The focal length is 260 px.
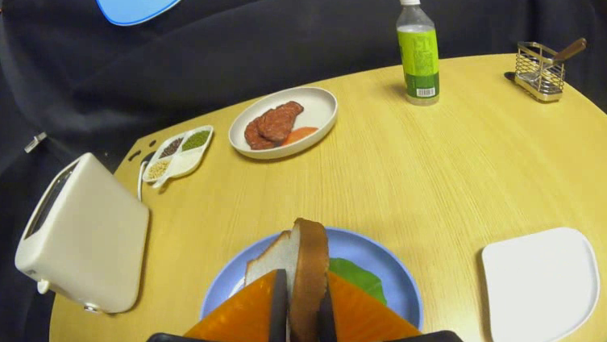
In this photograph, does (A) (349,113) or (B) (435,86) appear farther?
(A) (349,113)

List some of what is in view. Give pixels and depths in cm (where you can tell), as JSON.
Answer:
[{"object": "utensil", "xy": [542, 71]}, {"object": "blue plate", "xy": [399, 276], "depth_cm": 20.5}]

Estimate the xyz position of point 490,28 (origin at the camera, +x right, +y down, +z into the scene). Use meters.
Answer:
(0.527, -0.465, 0.496)

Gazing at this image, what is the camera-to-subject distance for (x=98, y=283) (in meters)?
0.21

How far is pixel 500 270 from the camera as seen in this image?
181 mm

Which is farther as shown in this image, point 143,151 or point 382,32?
point 143,151

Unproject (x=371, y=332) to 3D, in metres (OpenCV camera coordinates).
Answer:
(0.026, 0.072, 0.082)

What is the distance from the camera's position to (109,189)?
30.0 cm

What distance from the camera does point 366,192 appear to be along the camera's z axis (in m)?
0.31

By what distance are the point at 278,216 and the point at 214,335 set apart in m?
0.24

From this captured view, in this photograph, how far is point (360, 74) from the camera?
22.22 inches

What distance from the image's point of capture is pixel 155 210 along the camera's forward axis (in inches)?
15.75

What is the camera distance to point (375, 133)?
0.39m

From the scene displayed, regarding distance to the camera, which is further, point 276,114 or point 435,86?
point 276,114

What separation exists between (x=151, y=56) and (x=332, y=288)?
70.8 cm

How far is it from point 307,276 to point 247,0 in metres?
0.62

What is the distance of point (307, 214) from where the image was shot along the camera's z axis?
0.31 meters

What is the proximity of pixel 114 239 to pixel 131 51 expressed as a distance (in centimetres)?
56.0
